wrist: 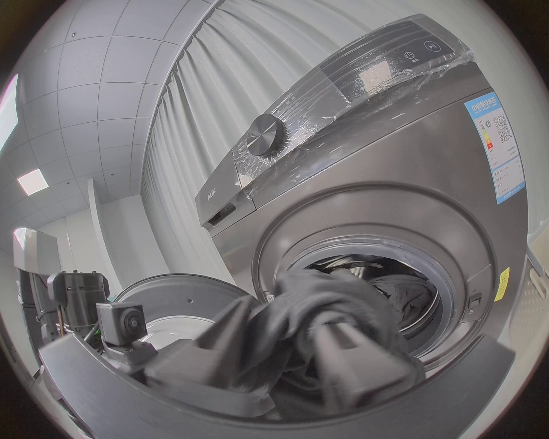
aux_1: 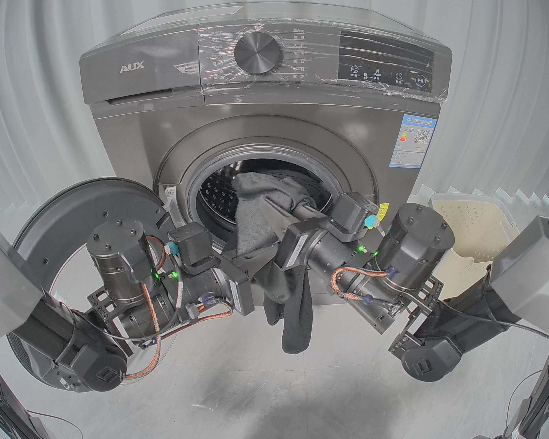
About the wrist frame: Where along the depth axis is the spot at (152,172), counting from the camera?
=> Its depth is about 213.9cm.
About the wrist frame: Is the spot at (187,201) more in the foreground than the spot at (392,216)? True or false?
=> false
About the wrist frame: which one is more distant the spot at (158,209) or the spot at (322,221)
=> The spot at (158,209) is the farther one.
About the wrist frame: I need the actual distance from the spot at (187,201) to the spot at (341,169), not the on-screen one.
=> My estimate is 164.6cm.
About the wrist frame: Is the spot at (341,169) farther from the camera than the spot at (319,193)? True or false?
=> false
